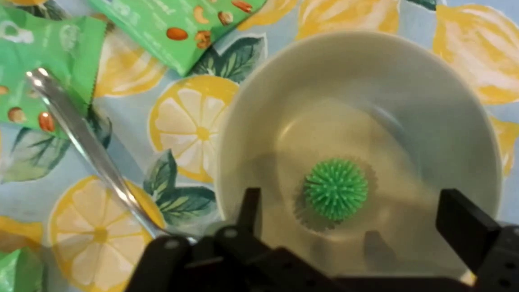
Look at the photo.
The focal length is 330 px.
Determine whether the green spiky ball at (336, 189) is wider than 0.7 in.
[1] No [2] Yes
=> 2
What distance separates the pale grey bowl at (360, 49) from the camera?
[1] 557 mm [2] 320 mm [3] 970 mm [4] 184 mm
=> 4
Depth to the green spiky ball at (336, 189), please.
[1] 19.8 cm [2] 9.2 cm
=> 1
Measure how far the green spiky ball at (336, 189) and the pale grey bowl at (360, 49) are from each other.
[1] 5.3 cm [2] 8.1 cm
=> 2
